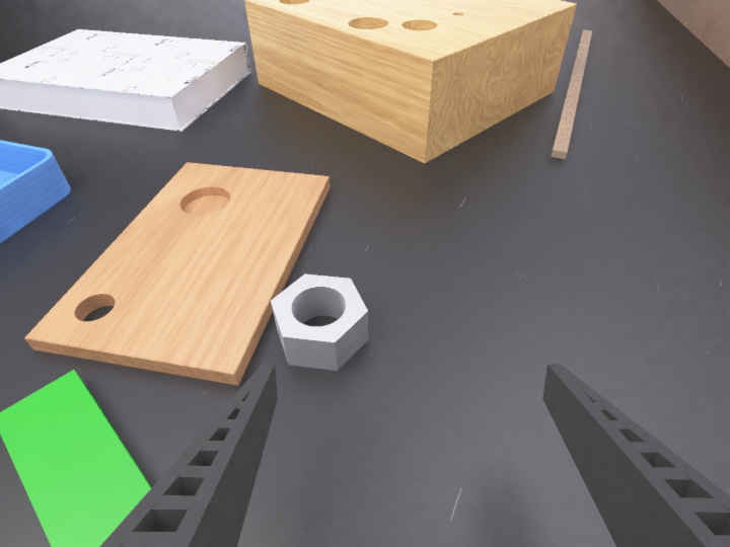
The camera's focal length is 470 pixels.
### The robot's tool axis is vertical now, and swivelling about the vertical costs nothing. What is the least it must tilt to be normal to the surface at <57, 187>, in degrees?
around 90°

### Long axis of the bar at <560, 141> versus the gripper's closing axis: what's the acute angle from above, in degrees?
around 68°

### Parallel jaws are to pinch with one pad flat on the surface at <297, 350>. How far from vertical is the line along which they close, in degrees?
around 90°

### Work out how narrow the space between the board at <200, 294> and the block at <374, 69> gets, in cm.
around 6.8 centimetres

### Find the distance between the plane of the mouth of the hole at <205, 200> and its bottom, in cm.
around 0.6 centimetres

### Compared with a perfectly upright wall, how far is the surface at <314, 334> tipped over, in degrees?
around 89°

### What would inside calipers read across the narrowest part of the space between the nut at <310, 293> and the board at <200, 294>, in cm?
around 0.6 centimetres

